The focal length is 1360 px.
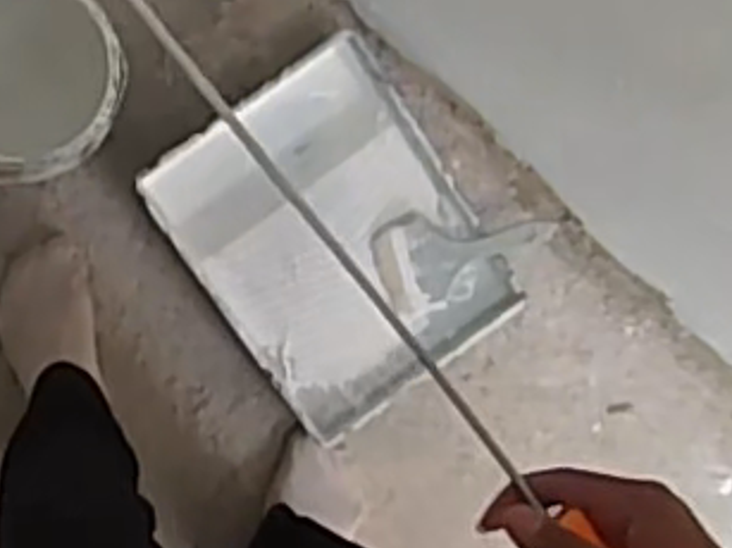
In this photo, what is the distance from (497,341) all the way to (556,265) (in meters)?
0.11

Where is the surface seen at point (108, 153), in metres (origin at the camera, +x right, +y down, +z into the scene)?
(-0.265, -0.124, 1.403)

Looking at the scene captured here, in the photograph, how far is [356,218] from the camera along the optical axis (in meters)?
1.52

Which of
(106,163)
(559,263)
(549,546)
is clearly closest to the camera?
(549,546)

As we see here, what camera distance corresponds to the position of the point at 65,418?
135.2 cm

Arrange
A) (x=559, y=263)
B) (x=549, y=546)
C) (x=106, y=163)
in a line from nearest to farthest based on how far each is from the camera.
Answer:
(x=549, y=546)
(x=106, y=163)
(x=559, y=263)

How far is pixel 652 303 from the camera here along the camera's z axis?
159.0cm

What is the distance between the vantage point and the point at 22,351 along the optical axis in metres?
1.44

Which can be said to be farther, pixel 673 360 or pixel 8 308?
pixel 673 360

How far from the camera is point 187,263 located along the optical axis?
144.4 centimetres

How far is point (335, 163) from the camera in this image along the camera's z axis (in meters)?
1.50

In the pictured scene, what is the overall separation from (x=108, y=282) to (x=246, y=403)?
20.3cm

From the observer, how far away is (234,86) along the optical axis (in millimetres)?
1470

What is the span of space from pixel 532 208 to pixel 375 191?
0.18 metres

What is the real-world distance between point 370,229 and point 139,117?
0.947ft

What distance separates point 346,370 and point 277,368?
0.284ft

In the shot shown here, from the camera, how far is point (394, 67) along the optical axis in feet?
4.95

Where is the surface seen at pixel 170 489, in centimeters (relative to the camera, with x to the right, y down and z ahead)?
(-22.0, 24.3, 152.1)

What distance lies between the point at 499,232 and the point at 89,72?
472mm

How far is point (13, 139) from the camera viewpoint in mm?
1460

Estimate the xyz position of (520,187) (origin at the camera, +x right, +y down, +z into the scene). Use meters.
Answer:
(0.174, -0.097, 1.536)

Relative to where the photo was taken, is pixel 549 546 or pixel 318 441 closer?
pixel 549 546
